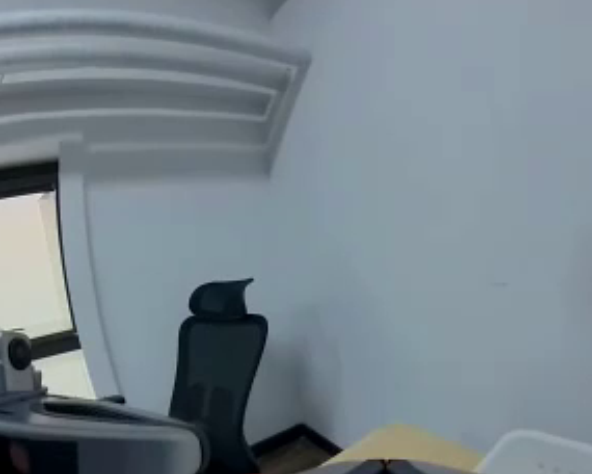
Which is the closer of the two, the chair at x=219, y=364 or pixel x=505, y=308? pixel x=505, y=308
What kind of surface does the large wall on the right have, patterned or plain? Plain, with no pattern
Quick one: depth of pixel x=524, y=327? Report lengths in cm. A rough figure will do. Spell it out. sixty-three centimetres
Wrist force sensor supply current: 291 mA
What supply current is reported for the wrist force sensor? 291 mA
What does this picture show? It shows a room corner with pale walls, a dark office chair, part of a window and some equipment along the bottom edge.
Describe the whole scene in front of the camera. The view shows the corner of a room with pale, plain walls and layered moulding along the top of the left wall. A dark office chair with a headrest stands near the corner, with a window to its left. Along the bottom are part of a grey and black piece of equipment, a yellowish surface and the edge of a white object.
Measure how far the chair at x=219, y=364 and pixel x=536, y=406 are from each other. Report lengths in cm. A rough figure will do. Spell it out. one hundred twelve centimetres
